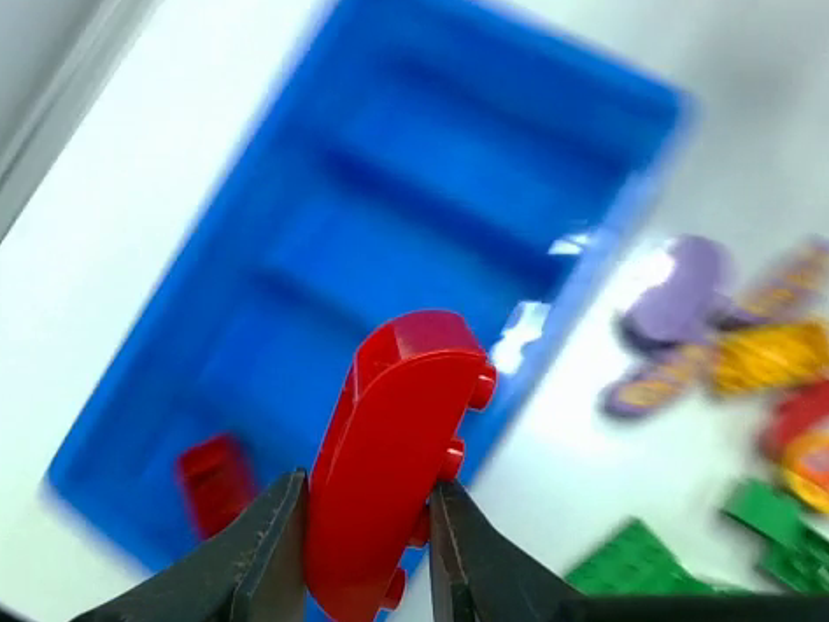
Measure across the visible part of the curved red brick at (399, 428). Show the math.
Real span ≈ 6.8 cm
Edges: (320, 605), (451, 315)
Span in pixels = √((451 − 320)² + (605 − 315)²) = 318 px
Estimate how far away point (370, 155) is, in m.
0.435
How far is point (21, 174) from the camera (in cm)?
48.5
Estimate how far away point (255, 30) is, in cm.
46.2
